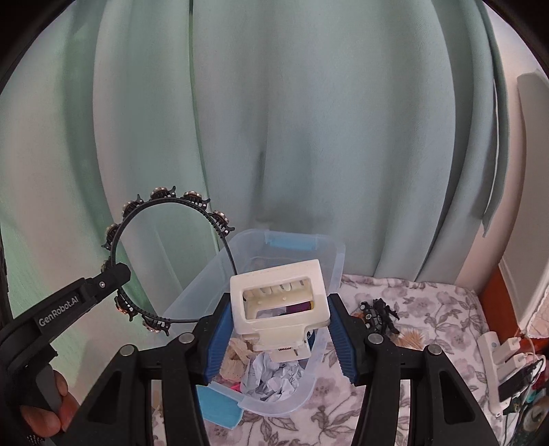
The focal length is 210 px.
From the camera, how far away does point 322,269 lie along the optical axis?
1.283 feet

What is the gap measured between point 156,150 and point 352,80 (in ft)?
1.133

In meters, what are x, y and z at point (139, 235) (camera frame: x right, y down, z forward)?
(-0.210, -0.009, 0.273)

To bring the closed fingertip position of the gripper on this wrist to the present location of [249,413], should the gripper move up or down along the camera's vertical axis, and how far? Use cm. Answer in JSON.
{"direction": "down", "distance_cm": 23.9}

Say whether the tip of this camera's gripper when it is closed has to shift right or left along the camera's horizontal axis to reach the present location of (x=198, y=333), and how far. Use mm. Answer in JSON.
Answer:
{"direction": "left", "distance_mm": 35}

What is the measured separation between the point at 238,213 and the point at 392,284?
1.281 feet

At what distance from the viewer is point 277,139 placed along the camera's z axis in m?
0.331

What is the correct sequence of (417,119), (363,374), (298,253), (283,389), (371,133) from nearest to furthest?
(363,374), (283,389), (417,119), (371,133), (298,253)

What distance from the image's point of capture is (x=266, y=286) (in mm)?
110

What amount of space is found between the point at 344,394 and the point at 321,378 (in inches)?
2.00

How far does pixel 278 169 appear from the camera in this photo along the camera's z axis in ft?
1.208

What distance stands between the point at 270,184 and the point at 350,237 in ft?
0.638

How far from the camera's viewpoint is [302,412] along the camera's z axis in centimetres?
24.8

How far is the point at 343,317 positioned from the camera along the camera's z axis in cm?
9.0

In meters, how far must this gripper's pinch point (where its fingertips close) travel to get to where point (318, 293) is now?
0.035

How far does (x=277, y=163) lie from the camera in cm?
36.2

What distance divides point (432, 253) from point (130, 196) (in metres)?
0.569

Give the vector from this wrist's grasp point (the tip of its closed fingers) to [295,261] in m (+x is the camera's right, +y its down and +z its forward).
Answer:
(0.033, 0.003, 0.284)

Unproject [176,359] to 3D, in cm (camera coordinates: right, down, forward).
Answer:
(-3.6, 4.2, 6.1)

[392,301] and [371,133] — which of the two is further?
[392,301]

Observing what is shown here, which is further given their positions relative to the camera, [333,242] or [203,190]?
[203,190]

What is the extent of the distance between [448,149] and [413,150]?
0.066 m

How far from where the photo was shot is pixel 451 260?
0.364m

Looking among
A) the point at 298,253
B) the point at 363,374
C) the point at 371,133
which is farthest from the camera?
the point at 298,253

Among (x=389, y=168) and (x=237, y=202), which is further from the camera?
(x=237, y=202)

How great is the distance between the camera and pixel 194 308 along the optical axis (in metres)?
0.295

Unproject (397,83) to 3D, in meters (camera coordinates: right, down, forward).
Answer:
(0.188, -0.248, 0.220)
